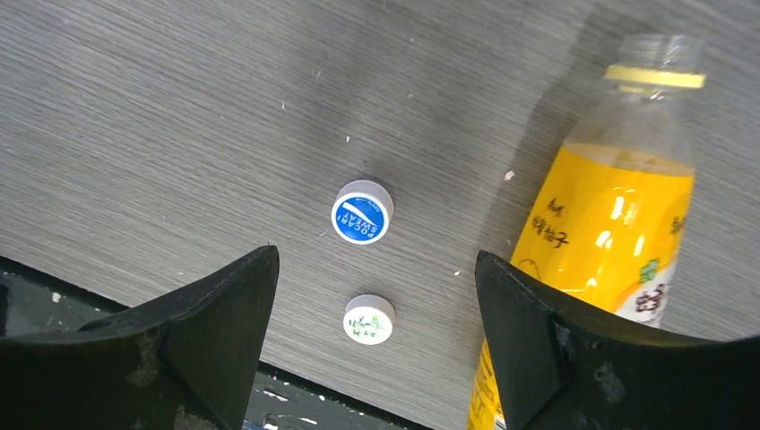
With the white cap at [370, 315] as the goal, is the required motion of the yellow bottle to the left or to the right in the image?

Left.

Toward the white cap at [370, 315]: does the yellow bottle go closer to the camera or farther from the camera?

Farther.

